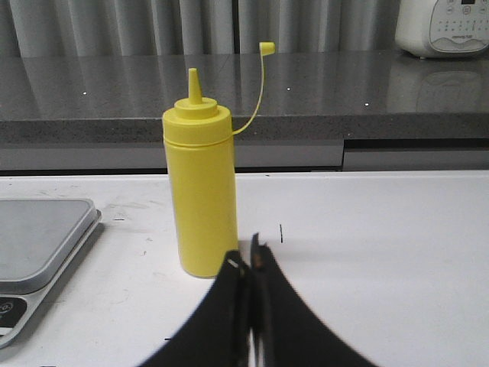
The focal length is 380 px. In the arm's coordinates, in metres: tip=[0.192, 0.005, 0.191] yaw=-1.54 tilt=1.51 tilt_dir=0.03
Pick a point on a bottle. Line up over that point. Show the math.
Bottle: pixel (201, 191)
Where the gripper would land: below the image
Gap right in the image ~ -0.046 m
Gap up in the image ~ 0.207 m
Image right, in the arm's axes = (cos(yaw), sin(yaw)) = (cos(-1.54), sin(-1.54)) = (0.031, -1.000)
Image up, in the arm's axes = (-sin(yaw), cos(yaw)) = (1.000, 0.031)
Move = gap right * image right + gap up * image up = -0.046 * (0.031, -1.000) + 0.207 * (1.000, 0.031) = (0.206, 0.052) m
New position = tip + move = (0.192, 0.005) + (0.206, 0.052) = (0.398, 0.057) m
Length of the move = sqrt(0.206**2 + 0.052**2) = 0.212 m
Already lined up (within 0.02 m)? 0.212 >= 0.02, so no
